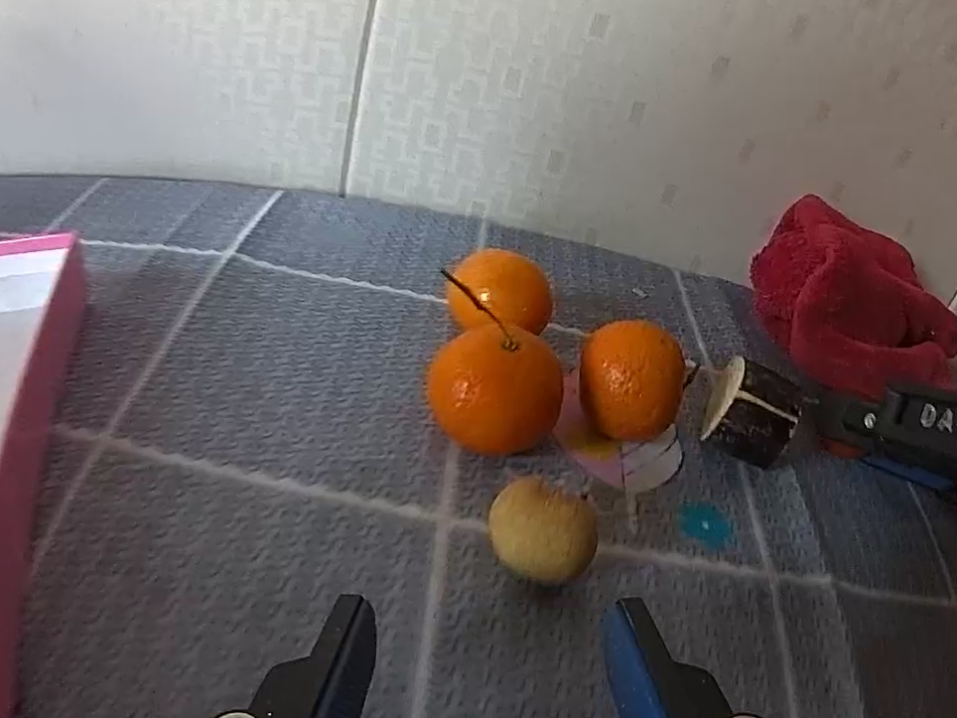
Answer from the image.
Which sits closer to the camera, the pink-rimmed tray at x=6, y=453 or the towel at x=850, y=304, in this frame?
The pink-rimmed tray
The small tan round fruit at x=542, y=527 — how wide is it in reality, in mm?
29mm
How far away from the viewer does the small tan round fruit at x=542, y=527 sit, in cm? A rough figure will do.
15cm
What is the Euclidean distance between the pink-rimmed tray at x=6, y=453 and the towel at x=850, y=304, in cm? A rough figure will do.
30cm
